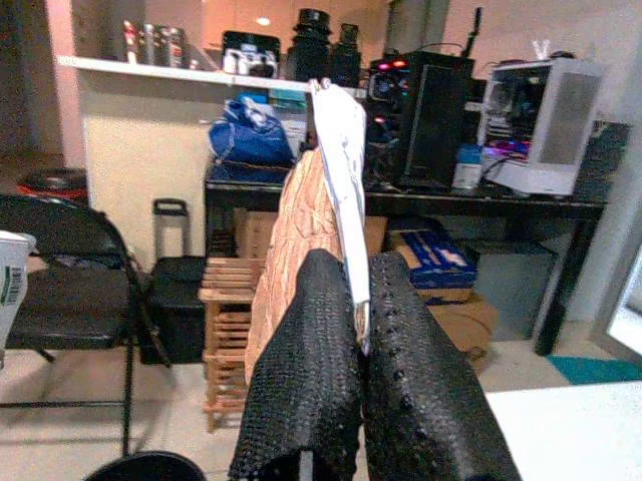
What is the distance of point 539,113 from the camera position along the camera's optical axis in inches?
48.62

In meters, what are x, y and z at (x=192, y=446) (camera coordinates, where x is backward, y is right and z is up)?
(-1.041, -0.329, -0.540)

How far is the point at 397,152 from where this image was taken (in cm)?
117.7

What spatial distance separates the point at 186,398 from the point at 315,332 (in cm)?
126.6

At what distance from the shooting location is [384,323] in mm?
69

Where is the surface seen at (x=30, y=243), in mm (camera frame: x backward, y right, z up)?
(-258, -184, -5)

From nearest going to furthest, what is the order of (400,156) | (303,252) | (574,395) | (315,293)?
(315,293), (303,252), (574,395), (400,156)

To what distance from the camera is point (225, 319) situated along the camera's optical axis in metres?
1.115

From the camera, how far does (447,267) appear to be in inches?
49.20

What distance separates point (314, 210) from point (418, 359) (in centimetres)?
6.5

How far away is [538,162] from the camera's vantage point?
1.266 metres

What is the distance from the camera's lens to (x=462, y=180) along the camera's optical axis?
1.331m

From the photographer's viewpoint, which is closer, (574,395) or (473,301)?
(574,395)

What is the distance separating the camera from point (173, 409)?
1.136 metres

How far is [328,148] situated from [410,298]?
49 mm

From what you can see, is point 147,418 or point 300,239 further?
point 147,418

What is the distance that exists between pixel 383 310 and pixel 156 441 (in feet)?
3.851

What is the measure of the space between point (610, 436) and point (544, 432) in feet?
0.198

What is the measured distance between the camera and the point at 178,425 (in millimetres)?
1089

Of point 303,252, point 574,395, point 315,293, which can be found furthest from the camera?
point 574,395

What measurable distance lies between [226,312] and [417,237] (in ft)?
2.227

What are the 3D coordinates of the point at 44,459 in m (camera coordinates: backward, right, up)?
(-0.961, -0.648, -0.526)

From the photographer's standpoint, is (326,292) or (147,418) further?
(147,418)
